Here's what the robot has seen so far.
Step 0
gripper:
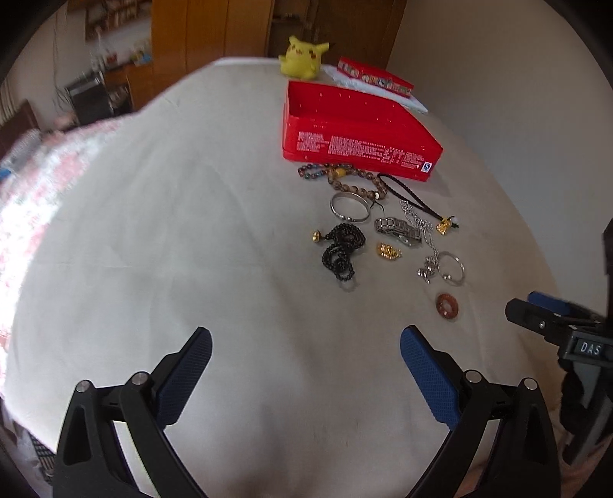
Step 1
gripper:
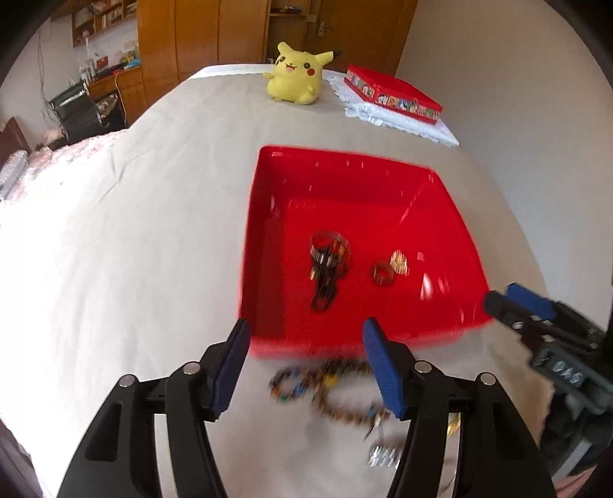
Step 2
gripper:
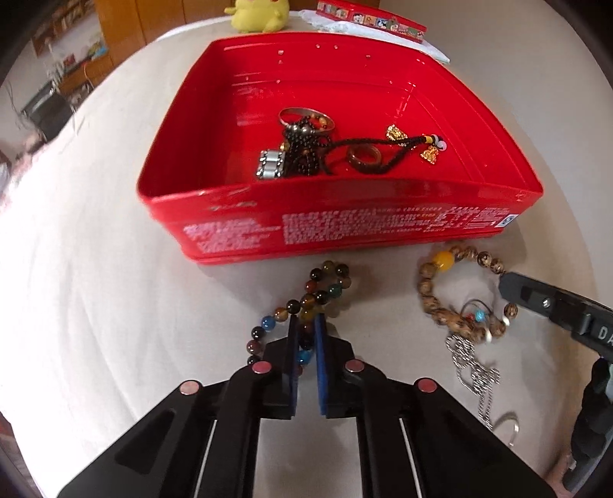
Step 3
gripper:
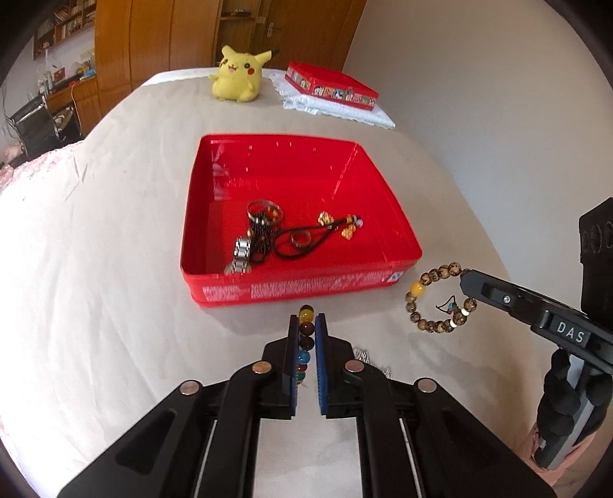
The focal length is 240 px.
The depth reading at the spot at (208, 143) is 0.284 meters.
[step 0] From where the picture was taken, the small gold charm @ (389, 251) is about 0.247 meters away.
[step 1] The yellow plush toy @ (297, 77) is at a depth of 0.402 meters.
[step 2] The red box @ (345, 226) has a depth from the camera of 0.111 meters.
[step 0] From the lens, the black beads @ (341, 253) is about 0.228 meters away.
